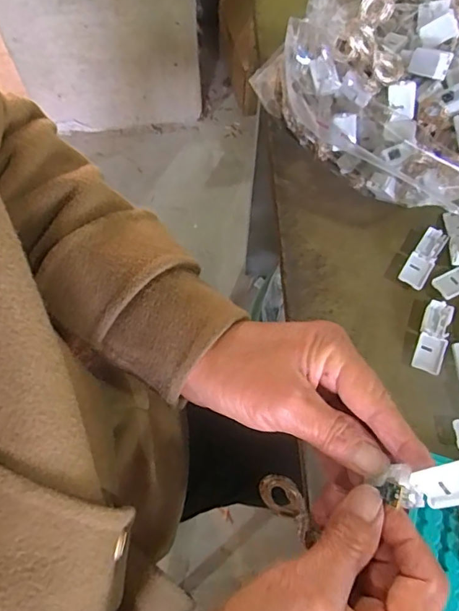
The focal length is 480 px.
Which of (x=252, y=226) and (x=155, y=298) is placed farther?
(x=252, y=226)

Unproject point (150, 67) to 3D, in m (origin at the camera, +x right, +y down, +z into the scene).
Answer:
(-0.188, -0.567, 1.142)

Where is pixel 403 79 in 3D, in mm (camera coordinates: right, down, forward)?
(125, -163, 345)

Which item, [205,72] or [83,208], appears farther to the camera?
[205,72]

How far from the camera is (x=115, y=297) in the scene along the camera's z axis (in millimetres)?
255

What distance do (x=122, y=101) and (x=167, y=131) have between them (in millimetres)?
148

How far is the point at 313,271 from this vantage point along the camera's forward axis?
1.244 ft

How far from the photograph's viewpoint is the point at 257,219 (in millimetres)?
917

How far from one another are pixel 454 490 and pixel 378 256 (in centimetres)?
21.2

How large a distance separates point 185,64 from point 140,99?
0.146 metres

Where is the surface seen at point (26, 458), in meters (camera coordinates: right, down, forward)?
(-0.080, 0.060, 0.190)

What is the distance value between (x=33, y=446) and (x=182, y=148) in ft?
3.965

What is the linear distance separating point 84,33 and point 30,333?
1.094m

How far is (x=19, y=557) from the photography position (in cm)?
18.8

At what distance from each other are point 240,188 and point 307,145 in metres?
0.880

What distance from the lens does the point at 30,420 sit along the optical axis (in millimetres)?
188

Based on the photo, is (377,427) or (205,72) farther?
(205,72)

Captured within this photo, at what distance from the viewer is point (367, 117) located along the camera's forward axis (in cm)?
36.8

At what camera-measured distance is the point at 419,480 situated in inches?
8.74

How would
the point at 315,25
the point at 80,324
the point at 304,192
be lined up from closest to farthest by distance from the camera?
the point at 80,324, the point at 315,25, the point at 304,192

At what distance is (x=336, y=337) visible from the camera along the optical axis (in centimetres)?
24.8

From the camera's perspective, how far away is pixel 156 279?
0.260 metres

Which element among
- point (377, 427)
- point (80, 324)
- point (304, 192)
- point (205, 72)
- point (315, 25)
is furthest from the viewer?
point (205, 72)
